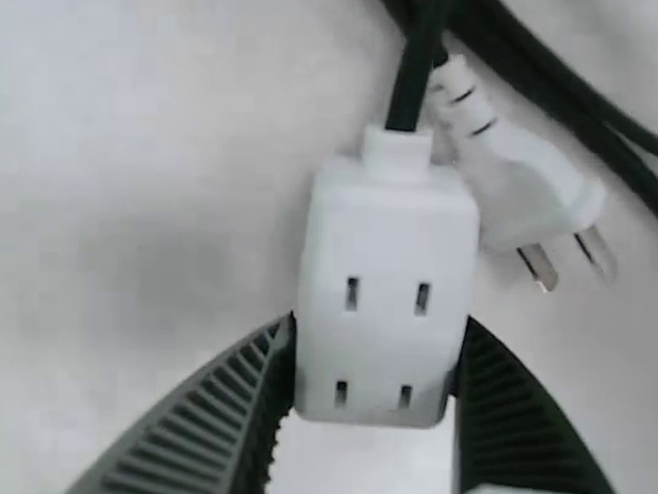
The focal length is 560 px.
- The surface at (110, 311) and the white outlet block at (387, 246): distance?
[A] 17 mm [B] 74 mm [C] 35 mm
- [B] 74 mm
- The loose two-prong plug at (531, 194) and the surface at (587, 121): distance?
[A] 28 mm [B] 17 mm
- [B] 17 mm
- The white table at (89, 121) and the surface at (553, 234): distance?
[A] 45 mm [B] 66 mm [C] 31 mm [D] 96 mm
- [D] 96 mm
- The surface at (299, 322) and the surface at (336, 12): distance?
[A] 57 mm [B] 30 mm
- [A] 57 mm
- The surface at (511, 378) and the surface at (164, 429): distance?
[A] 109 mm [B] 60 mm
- [B] 60 mm
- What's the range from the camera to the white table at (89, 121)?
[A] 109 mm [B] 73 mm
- [A] 109 mm
